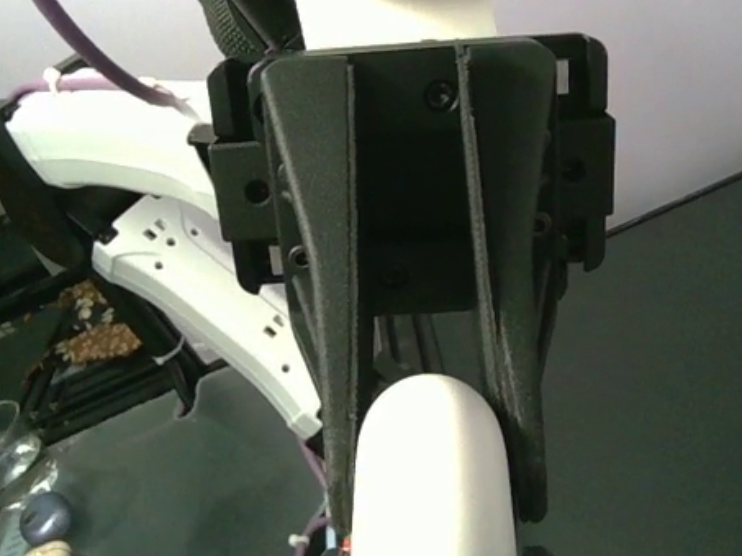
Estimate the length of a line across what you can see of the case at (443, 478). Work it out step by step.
Actual size: about 2.3 cm
Endpoints: (354, 478), (508, 478)
Size in pixels = 508 - 354 = 154 px
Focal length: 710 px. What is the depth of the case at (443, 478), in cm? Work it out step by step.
Distance from the camera = focal length * actual size / size in pixels = 710 * 2.3 / 154 = 10.6 cm
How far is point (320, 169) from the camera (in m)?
0.137
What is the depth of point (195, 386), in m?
0.814
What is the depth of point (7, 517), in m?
0.754
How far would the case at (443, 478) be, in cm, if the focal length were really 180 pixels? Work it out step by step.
Distance from the camera = focal length * actual size / size in pixels = 180 * 2.3 / 154 = 2.7 cm
